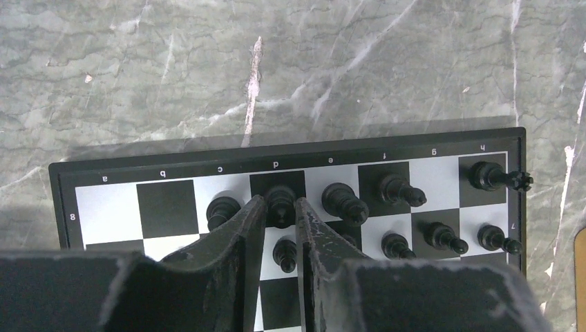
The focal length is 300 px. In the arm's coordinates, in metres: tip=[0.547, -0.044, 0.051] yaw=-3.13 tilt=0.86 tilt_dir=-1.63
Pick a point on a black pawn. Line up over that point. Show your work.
Black pawn: at (493, 241)
Where the gripper would land: (278, 197)
Gap right in the image ≈ 0.131 m
Gap up in the image ≈ -0.027 m
Image right, in the arm's axes = (cos(yaw), sin(yaw)) = (cos(-3.13), sin(-3.13)) = (-1.000, -0.012)
Image up, in the arm's axes = (-sin(yaw), cos(yaw)) = (0.012, -1.000)
Move = gap right × image right + gap up × image up = 0.131 × (-1.000, -0.012) + (-0.027) × (0.012, -1.000) = (-0.131, 0.025) m
Target = tip + move = (0.547, -0.044) + (-0.131, 0.025) = (0.416, -0.019) m
Length of the move = √((-0.131)² + 0.025²) = 0.133 m
Lined up already (within 0.02 m)? 0.133 ≥ 0.02, so no
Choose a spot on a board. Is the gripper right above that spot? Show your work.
Board: at (133, 200)
Where the gripper would land: (278, 197)
Gap right in the image ≈ -0.081 m
Gap up in the image ≈ -0.003 m
Image right, in the arm's axes = (cos(yaw), sin(yaw)) = (cos(-3.13), sin(-3.13)) = (-1.000, -0.012)
Image up, in the arm's axes = (-sin(yaw), cos(yaw)) = (0.012, -1.000)
Move = gap right × image right + gap up × image up = -0.081 × (-1.000, -0.012) + (-0.003) × (0.012, -1.000) = (0.081, 0.004) m
Target = tip + move = (0.547, -0.044) + (0.081, 0.004) = (0.628, -0.040) m
Length of the move = √(0.081² + 0.004²) = 0.081 m
Lined up (within 0.02 m)? 0.081 ≥ 0.02, so no
